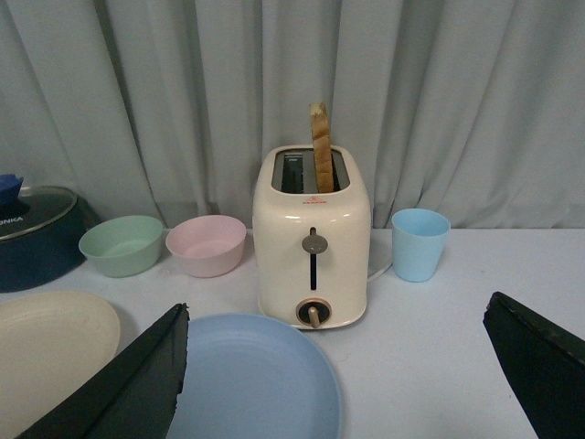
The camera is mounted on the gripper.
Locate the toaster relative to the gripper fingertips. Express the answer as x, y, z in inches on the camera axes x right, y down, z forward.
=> [-0.6, -0.1, 10.6]
